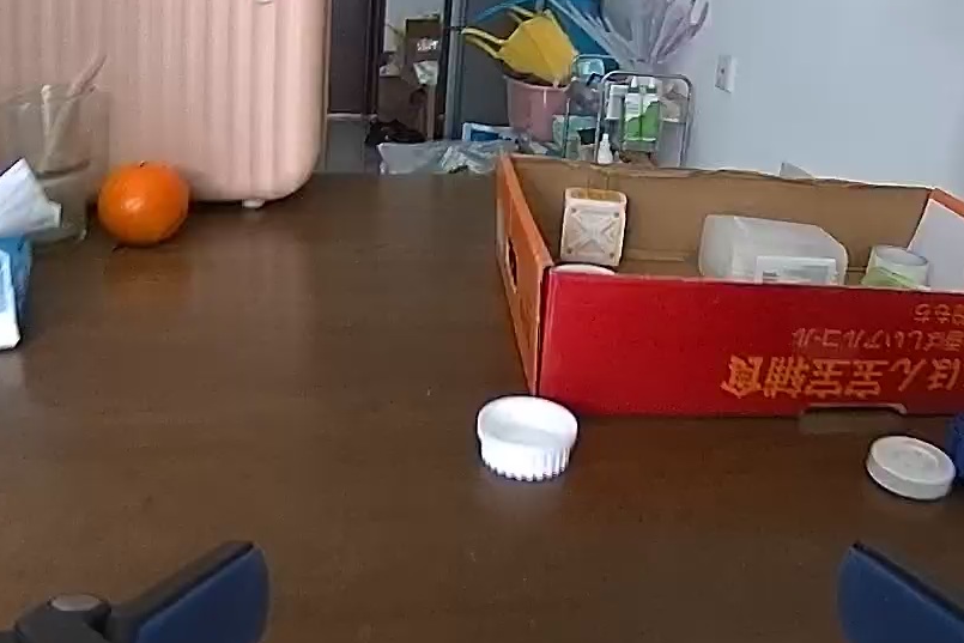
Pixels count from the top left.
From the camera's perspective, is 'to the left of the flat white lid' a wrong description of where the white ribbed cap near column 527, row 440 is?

no

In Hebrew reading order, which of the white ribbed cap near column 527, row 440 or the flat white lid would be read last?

the white ribbed cap

